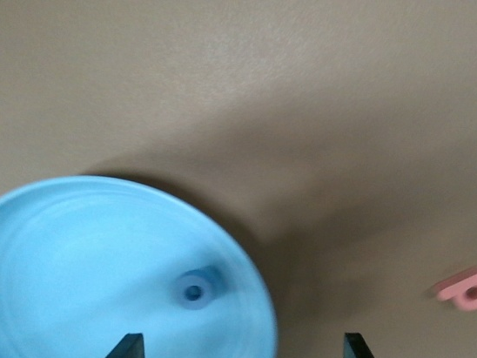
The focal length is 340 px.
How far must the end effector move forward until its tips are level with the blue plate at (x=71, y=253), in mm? roughly 48 millimetres
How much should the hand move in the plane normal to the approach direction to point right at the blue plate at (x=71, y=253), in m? 0.111 metres to the left; 0.033 metres up
